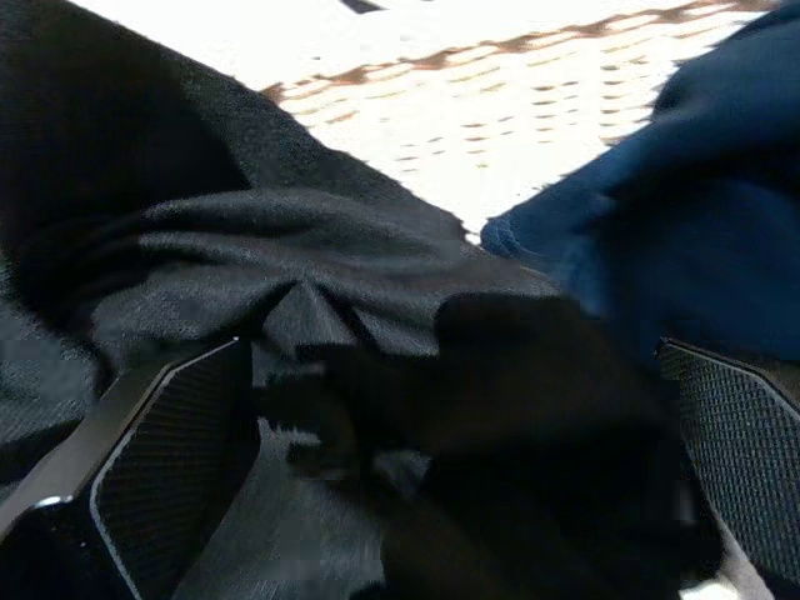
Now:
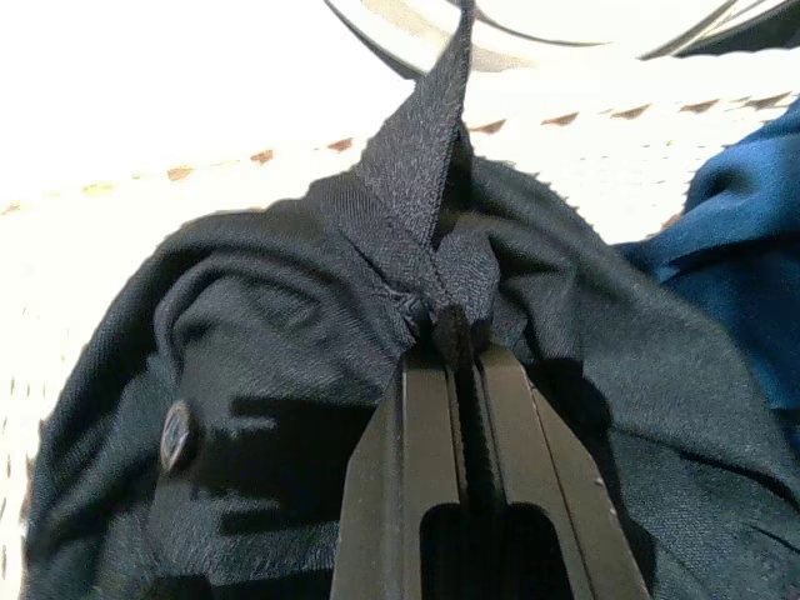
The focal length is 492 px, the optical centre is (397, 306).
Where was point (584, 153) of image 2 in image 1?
[520, 90]
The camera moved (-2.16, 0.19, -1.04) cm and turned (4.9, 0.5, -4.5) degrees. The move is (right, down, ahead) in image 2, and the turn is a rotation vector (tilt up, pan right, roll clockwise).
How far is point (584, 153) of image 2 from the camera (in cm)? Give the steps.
Same point in image 1: (520, 90)
Lens distortion: small
Corrected for the turn = (520, 90) rotated by (-4.9, -0.5, 4.5) degrees = (526, 149)
Parallax in x = 526 − 584 = -58 px
Pixels from centre = 526 − 397 = 129 px
Depth = (focal length × move right − pixels from centre × move ahead) / parallax = (492 × (-2.16) − 129 × (-1.04)) / (-58) = (-1062.72 − (-134.16)) / (-58) = -928.56 / (-58) = 16.0 cm
